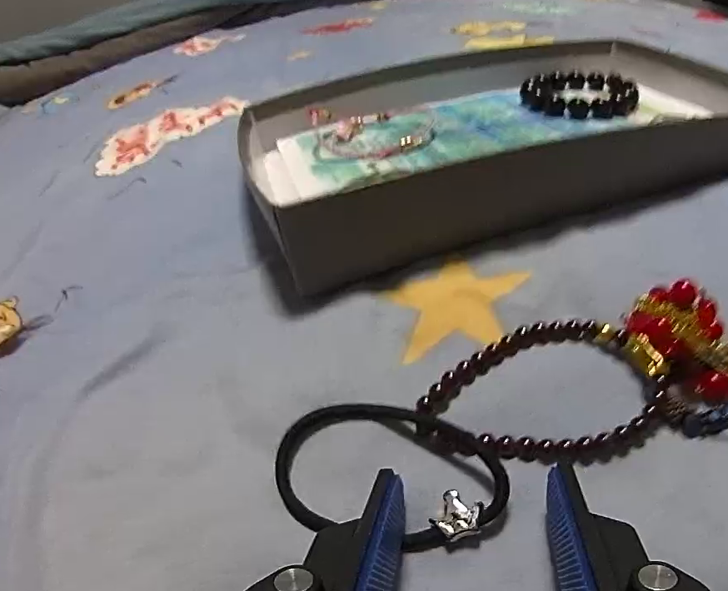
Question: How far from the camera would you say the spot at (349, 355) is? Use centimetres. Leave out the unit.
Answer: 16.0

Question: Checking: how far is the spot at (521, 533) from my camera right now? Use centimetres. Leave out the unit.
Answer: 11.1

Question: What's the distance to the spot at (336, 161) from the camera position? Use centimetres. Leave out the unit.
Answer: 28.1

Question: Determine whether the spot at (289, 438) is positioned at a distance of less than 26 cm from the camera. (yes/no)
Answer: Yes.

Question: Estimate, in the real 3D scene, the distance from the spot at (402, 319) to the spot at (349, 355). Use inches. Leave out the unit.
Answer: 0.8

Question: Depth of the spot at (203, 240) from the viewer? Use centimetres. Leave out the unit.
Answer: 24.4

